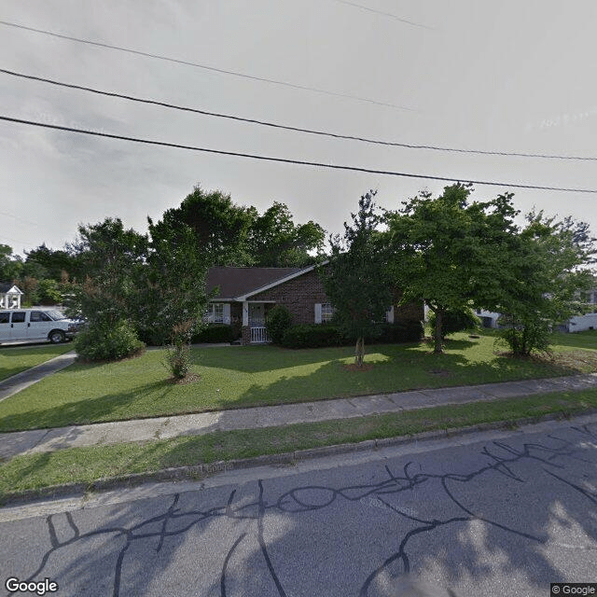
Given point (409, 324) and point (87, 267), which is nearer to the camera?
point (87, 267)

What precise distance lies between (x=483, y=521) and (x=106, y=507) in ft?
13.4

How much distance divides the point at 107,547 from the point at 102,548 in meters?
0.05

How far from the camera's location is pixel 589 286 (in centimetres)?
1023

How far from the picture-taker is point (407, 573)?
251 centimetres

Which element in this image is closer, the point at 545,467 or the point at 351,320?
the point at 545,467

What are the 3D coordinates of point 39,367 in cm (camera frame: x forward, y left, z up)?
(1043, 902, -239)

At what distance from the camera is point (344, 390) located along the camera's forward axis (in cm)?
751

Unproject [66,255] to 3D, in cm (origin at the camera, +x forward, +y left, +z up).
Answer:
(1355, 1050, 196)

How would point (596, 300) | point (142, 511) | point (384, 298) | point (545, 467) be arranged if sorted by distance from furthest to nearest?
point (596, 300), point (384, 298), point (545, 467), point (142, 511)

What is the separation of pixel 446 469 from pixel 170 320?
7068 mm

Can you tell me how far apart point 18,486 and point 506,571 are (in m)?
5.26

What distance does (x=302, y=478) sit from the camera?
12.9ft

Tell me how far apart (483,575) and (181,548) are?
2647 millimetres

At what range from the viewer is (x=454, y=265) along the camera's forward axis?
9.80 meters

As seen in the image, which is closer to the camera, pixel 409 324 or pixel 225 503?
pixel 225 503

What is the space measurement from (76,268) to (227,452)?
11.4 m

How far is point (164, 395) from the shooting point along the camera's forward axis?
7.15 meters

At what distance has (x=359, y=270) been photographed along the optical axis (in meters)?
9.46

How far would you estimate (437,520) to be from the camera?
3.12 m

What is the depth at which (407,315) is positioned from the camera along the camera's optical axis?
16906 millimetres

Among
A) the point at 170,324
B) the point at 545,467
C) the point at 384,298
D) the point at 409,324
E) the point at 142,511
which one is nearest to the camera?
the point at 142,511

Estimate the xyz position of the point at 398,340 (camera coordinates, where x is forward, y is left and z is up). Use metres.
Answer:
(15.79, -5.29, -2.19)
